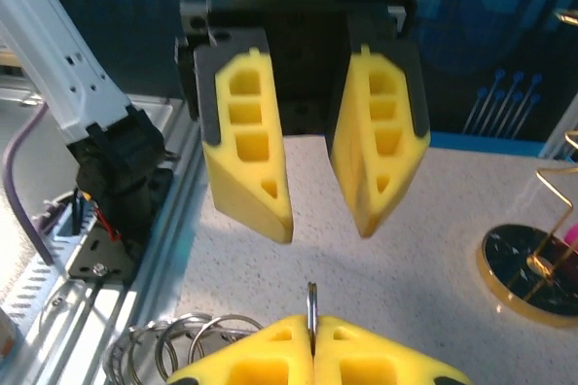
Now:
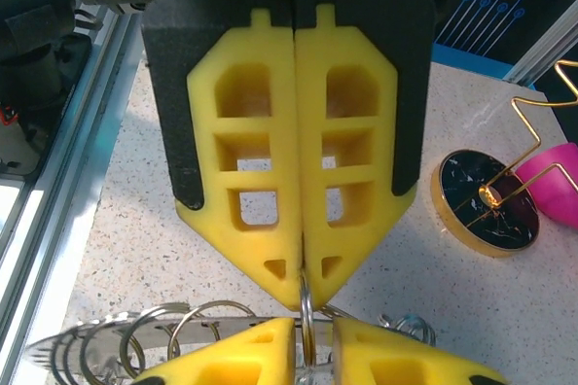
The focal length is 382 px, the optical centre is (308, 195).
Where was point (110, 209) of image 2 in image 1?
[188, 303]
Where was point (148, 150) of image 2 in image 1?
[217, 251]
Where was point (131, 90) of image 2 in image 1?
[203, 206]
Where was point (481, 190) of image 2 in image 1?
[529, 260]
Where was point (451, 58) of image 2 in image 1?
[481, 145]
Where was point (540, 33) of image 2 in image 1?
[562, 111]
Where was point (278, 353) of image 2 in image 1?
on the gripper
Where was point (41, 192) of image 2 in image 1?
[135, 294]
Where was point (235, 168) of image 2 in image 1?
moved
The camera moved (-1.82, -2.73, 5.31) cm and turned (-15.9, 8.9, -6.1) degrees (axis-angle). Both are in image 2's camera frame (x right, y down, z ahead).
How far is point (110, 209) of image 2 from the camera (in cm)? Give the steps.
Same point in image 1: (188, 303)
Lens distortion: small
Without the rotation = (188, 303) rotated by (15.9, -8.9, 6.1) degrees = (119, 181)
Shift in y = 181 - 209 = -28 px
Pixels from centre = 181 - 195 = -14 px
Depth = (focal length * move down - pixels from centre * move ahead) / shift = (382 * (-2.73) - (-14) * 5.31) / (-28) = (-1042.86 - (-74.34)) / (-28) = -968.52 / (-28) = 34.6 cm
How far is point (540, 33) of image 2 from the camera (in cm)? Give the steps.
Same point in image 1: (562, 111)
Lens distortion: small
Without the rotation = (562, 111) rotated by (15.9, -8.9, 6.1) degrees = (515, 29)
Shift in x = 515 - 540 = -25 px
Pixels from centre = 515 - 308 = 207 px
Depth = (focal length * move right - pixels from centre * move ahead) / shift = (382 * (-1.82) - 207 * 5.31) / (-25) = (-695.24 - 1099.17) / (-25) = -1794.41 / (-25) = 71.8 cm
